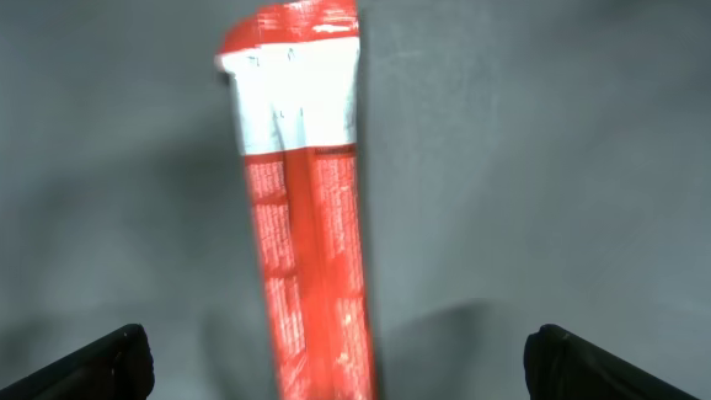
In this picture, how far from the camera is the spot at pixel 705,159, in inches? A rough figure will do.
Depth: 5 inches.
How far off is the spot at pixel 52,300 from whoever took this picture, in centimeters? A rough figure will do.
Its depth is about 11 centimeters.
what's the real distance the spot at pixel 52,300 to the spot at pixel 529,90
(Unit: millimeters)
It comes to 149 millimeters.
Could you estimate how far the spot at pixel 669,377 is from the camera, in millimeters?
130 millimeters, roughly.
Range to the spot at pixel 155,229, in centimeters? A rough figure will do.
Looks like 11 centimeters.
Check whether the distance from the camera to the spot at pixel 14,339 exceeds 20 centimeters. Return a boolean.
False
